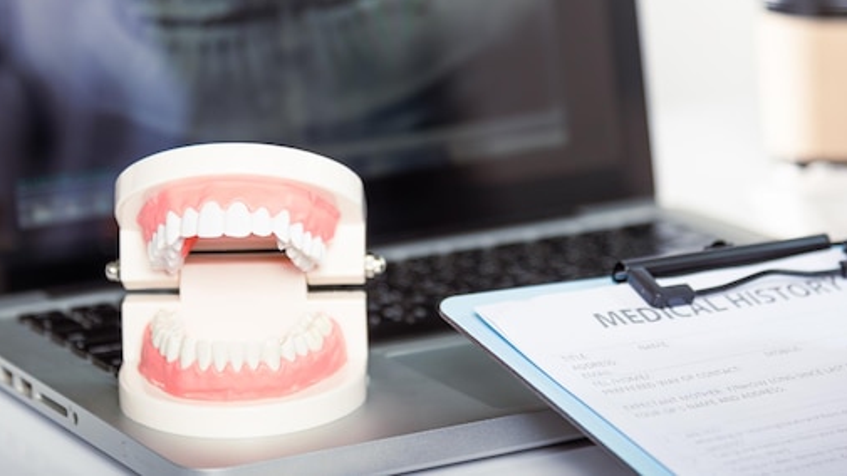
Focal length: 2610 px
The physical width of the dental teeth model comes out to 0.08m.
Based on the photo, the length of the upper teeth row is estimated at 0.06m.
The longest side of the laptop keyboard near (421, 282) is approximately 0.28m.
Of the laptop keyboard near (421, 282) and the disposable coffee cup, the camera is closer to the laptop keyboard.
